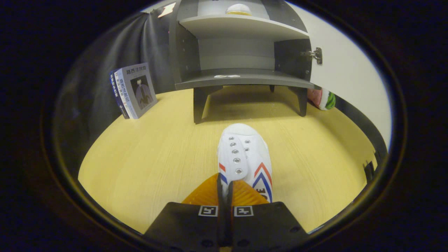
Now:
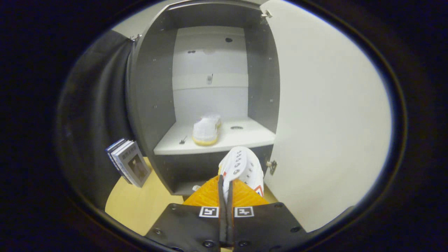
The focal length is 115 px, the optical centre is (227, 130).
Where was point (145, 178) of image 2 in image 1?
[147, 107]
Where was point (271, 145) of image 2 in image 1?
[305, 40]
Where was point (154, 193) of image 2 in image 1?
[154, 118]
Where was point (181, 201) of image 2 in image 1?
[188, 120]
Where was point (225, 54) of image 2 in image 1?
out of view
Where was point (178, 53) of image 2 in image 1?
out of view
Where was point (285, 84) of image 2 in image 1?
out of view
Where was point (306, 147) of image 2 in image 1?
out of view
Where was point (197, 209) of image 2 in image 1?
on the gripper
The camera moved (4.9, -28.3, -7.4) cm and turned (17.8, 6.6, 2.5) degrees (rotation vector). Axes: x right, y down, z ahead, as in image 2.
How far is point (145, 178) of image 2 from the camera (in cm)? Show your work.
Match in image 1: (147, 107)
Lens distortion: too large to triangulate
Estimated depth ≈ 46.2 cm
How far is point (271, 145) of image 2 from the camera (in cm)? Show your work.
Match in image 1: (305, 40)
Lens distortion: too large to triangulate
Estimated depth ≈ 32.2 cm
